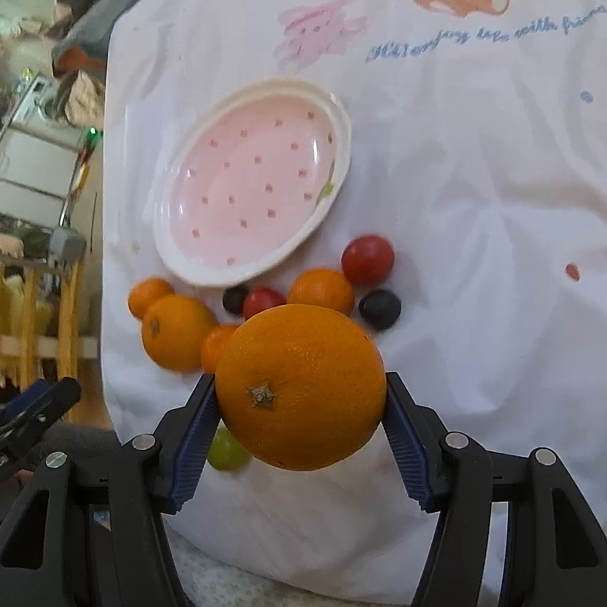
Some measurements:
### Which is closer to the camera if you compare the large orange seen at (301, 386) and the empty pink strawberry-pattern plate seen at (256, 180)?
large orange

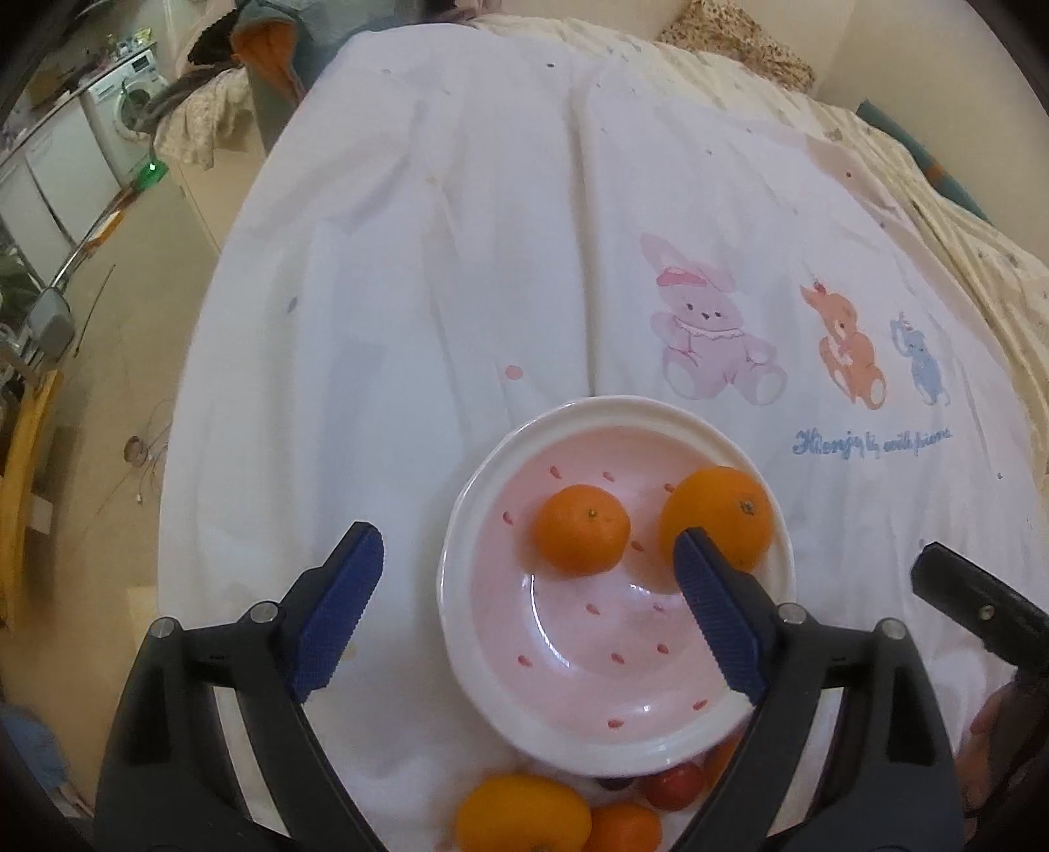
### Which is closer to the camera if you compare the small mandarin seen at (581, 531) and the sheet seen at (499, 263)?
small mandarin

